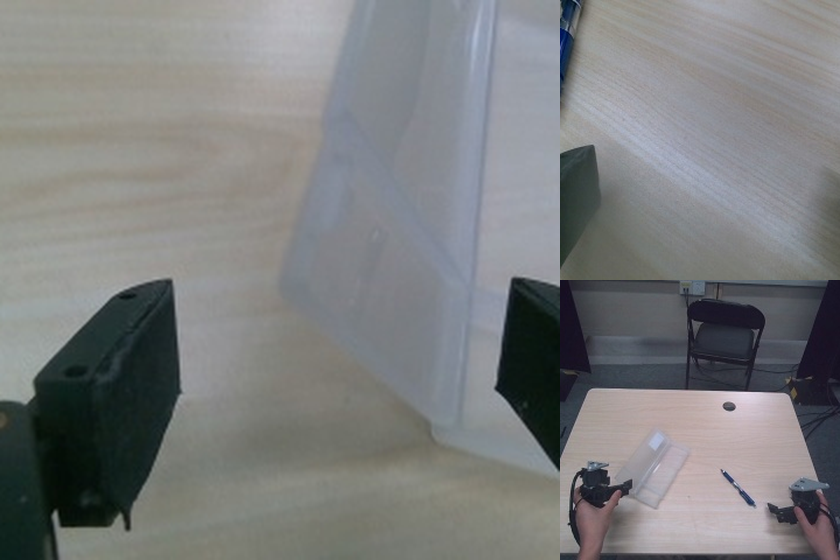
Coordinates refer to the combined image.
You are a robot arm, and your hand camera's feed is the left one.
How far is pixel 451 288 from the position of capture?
0.17 m

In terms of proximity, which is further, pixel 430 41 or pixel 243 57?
pixel 430 41

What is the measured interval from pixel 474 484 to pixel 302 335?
67mm

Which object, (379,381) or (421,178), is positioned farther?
(421,178)

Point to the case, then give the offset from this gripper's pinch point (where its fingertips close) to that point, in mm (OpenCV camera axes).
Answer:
(484,220), offset (64, -30, 73)

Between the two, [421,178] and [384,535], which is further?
[421,178]

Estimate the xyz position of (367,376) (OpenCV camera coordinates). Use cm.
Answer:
(2.7, 3.0, 15.4)

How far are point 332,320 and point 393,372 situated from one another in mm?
25

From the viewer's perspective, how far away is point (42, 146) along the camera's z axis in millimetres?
170

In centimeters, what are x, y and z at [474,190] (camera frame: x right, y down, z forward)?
(7.5, -3.4, 19.2)

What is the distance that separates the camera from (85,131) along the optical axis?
6.87 inches

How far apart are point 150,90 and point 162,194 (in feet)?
0.15

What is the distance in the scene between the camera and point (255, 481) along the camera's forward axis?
13.7 centimetres

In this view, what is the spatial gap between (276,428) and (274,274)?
4.8 centimetres

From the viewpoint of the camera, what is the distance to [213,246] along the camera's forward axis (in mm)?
164

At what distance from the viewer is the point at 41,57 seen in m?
0.18

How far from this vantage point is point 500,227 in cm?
18.6

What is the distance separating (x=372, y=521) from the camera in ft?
0.45
